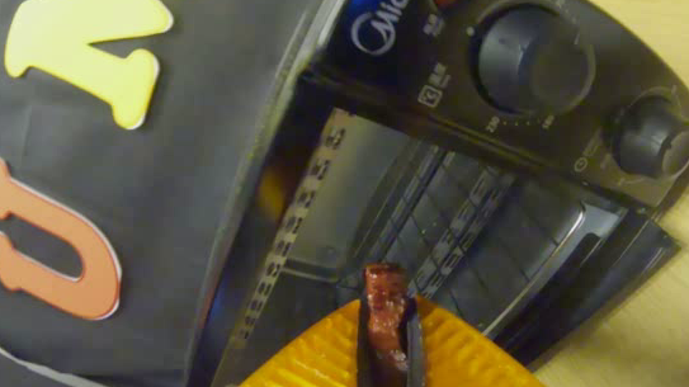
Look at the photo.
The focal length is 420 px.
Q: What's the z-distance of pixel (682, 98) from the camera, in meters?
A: 0.126
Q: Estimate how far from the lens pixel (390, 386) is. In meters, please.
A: 0.105
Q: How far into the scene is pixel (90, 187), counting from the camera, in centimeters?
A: 54.2
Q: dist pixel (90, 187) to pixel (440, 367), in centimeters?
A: 61.1
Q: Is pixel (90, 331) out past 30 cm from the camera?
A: Yes.
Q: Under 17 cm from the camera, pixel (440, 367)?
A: Yes.
